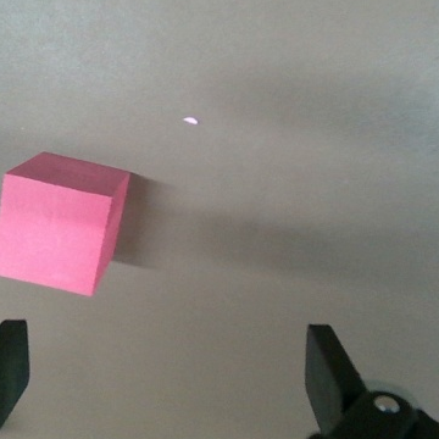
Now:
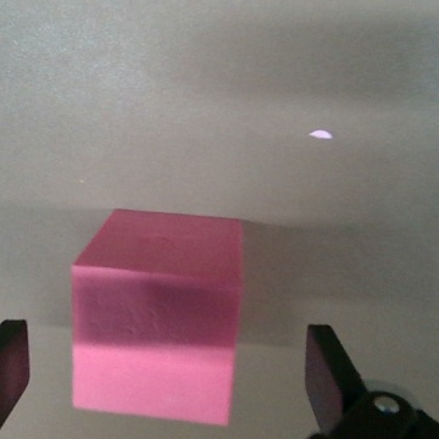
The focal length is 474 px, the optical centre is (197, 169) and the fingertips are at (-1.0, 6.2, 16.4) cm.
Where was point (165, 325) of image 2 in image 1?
[61, 224]
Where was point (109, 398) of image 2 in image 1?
[15, 268]
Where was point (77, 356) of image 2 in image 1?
out of view
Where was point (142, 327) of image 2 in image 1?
[45, 222]
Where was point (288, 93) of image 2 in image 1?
[172, 89]
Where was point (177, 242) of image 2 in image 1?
[80, 175]
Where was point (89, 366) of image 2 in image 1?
[5, 245]
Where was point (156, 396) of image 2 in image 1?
[48, 272]
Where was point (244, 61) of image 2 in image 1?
[146, 63]
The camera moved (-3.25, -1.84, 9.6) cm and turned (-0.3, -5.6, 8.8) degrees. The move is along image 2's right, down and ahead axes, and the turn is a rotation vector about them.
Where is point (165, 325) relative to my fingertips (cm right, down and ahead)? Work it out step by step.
Same point in image 1: (61, 224)
Lens distortion: small
Without the rotation = (61, 224) rotated by (0.3, 5.6, -8.8) degrees = (119, 237)
Disparity in y = 237 - 325 = -88 px
Pixels from centre = 237 - 169 = 68 px
Depth = (focal length * move down - pixels from centre * move ahead) / disparity = (474 * (-1.84) - 68 * 9.6) / (-88) = (-872.16 - 652.8) / (-88) = -1524.96 / (-88) = 17.3 cm
Right of the camera = (x - centre x) * depth / focal length = (165 - 197) * 17.3 / 474 = -1.2 cm
Down from the camera = (y - centre y) * depth / focal length = (325 - 169) * 17.3 / 474 = 5.7 cm
From the fingertips = (right, down, depth) - fingertips = (-1.2, 5.7, 17.3) - (-1.0, 6.2, 16.4) = (-0.2, -0.5, 0.9) cm
Between the fingers? maybe
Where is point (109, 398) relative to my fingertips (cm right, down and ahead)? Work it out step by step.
Same point in image 1: (15, 268)
Lens distortion: small
Without the rotation = (15, 268) rotated by (0.3, 5.6, -8.8) degrees = (83, 285)
Disparity in y = 285 - 398 = -113 px
Pixels from centre = 285 - 169 = 116 px
Depth = (focal length * move down - pixels from centre * move ahead) / disparity = (474 * (-1.84) - 116 * 9.6) / (-113) = (-872.16 - 1113.6) / (-113) = -1985.76 / (-113) = 17.6 cm
Right of the camera = (x - centre x) * depth / focal length = (109 - 197) * 17.6 / 474 = -3.3 cm
Down from the camera = (y - centre y) * depth / focal length = (398 - 169) * 17.6 / 474 = 8.5 cm
From the fingertips = (right, down, depth) - fingertips = (-3.3, 8.5, 17.6) - (-1.0, 6.2, 16.4) = (-2.3, 2.3, 1.2) cm
Between the fingers? no
